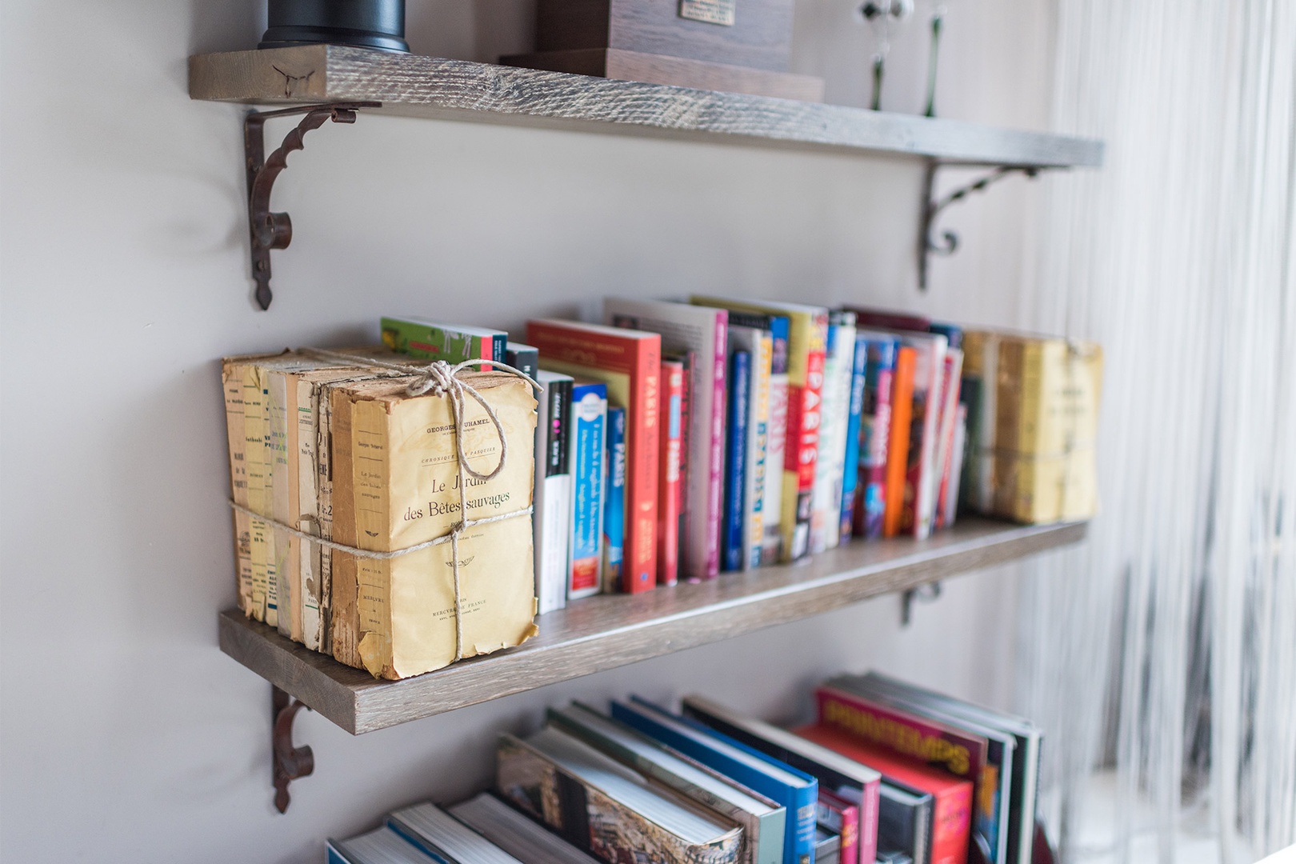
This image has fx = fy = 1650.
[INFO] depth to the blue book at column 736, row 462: 1.28m
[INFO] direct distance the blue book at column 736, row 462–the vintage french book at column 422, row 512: 0.33m
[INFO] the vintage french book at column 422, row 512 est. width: 0.12m
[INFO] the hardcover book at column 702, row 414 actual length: 0.21m
